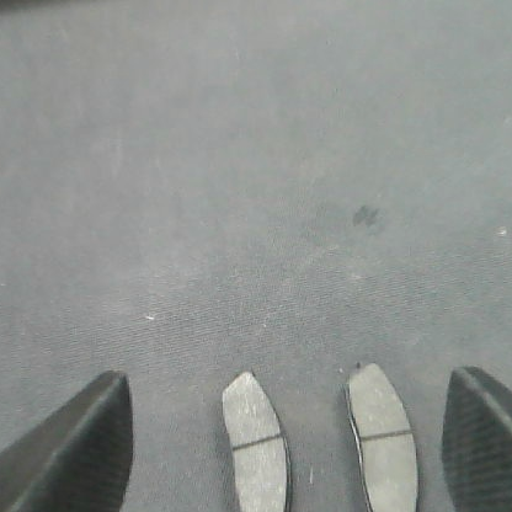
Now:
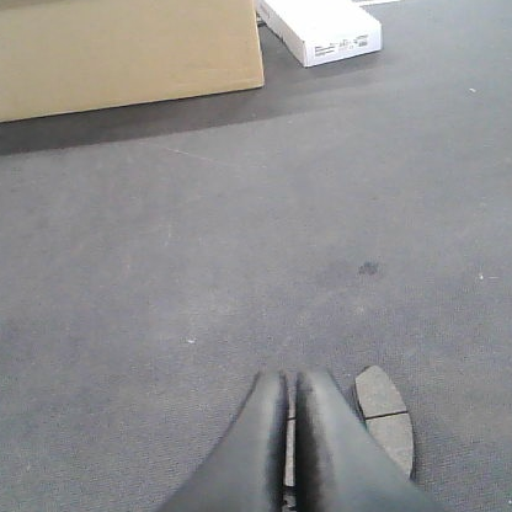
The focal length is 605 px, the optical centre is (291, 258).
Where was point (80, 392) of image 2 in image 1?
[20, 386]
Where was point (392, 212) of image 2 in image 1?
[395, 129]
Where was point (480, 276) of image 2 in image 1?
[502, 230]
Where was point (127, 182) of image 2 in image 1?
[63, 72]
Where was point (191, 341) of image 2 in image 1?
[150, 317]
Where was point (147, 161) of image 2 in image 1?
[86, 39]
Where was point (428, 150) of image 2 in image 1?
[443, 33]
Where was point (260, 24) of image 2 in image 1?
out of view
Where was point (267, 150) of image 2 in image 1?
[239, 26]
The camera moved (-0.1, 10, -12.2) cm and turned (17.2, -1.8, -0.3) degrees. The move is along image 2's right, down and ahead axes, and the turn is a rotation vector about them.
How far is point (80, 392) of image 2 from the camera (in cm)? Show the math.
Same point in image 1: (20, 386)
Lens distortion: small
With the camera's turn undone = (20, 386) rotated by (-17.2, 1.8, 0.3) degrees = (11, 590)
Parallax in y = 590 - 392 = 198 px
Pixels from centre = 590 - 258 = 332 px
Depth = (focal length · move down - pixels from centre · move ahead) / parallax = (605 · 10 - 332 · (-12.2)) / 198 = (6050 - (-4050.4)) / 198 = 10100.4 / 198 = 51.0 cm
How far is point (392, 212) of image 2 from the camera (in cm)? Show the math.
Same point in image 1: (395, 129)
Lens distortion: small
With the camera's turn undone = (395, 129) rotated by (-17.2, 1.8, 0.3) degrees = (413, 313)
Parallax in y = 313 - 212 = 101 px
Pixels from centre = 313 - 258 = 55 px
Depth = (focal length · move down - pixels from centre · move ahead) / parallax = (605 · 10 - 55 · (-12.2)) / 101 = (6050 - (-671)) / 101 = 6721 / 101 = 66.5 cm
